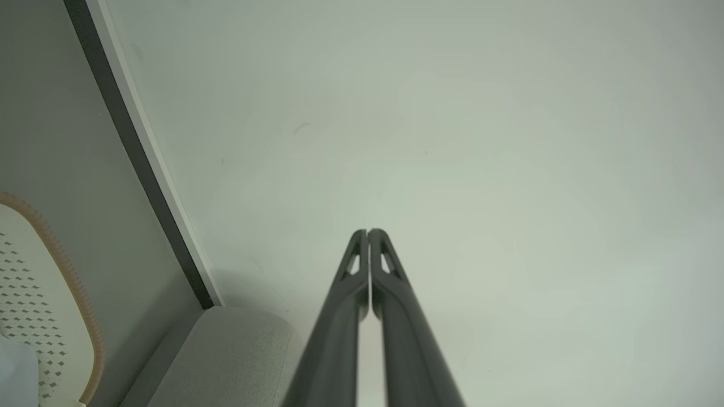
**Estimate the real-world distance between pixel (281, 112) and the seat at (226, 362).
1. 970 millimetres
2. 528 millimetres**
2

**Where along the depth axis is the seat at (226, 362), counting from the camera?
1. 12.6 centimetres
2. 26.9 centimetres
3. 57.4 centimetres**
3

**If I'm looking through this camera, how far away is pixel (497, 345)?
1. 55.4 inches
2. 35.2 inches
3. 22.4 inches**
2

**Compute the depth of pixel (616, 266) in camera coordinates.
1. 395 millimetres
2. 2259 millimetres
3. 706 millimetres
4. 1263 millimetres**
3

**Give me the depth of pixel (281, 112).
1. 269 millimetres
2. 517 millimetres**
2

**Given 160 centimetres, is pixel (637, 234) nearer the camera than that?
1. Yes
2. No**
1

